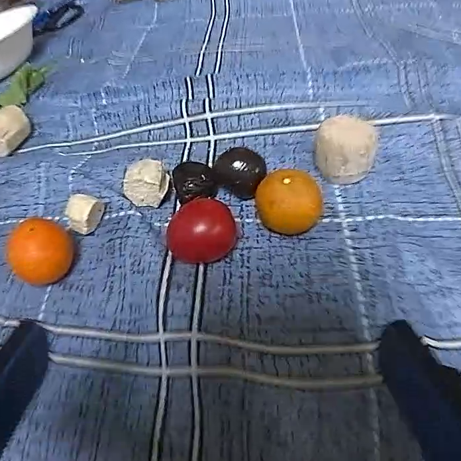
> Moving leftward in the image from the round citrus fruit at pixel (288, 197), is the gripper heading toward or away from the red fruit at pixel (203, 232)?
toward
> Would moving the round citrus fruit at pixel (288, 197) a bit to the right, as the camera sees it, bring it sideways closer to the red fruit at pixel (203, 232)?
no
